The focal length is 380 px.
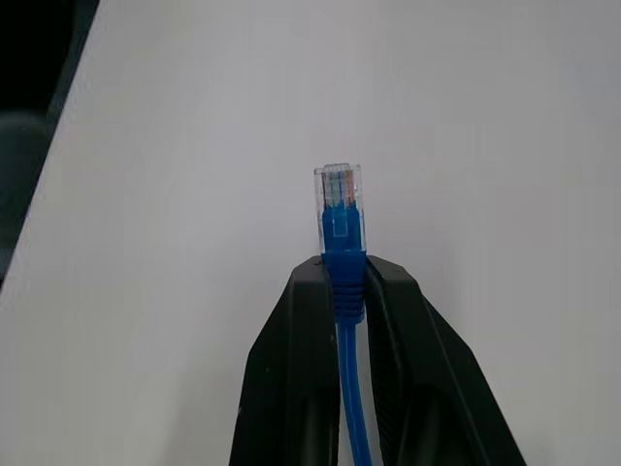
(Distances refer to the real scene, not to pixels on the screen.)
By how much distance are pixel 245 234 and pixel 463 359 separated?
3.34 inches

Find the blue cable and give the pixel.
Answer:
(341,253)

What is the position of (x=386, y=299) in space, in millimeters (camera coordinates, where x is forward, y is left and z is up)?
(74, -16, -13)

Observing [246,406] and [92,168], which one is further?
[92,168]

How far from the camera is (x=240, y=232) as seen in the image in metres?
0.132

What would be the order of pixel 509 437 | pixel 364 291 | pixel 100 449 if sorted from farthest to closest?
1. pixel 100 449
2. pixel 364 291
3. pixel 509 437

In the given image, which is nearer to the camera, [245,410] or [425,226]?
[245,410]

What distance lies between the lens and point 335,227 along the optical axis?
0.319 ft

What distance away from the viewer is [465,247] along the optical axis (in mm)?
134

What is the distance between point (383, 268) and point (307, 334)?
0.098 ft

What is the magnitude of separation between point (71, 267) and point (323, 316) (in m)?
0.104

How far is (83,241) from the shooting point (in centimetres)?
13.2

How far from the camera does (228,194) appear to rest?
0.136 m

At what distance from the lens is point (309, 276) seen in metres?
0.082

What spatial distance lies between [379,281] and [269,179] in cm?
6.9

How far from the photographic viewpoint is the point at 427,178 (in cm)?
13.7

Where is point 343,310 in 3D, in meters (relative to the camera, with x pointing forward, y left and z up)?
(0.093, -0.009, -0.019)

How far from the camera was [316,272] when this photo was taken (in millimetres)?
86
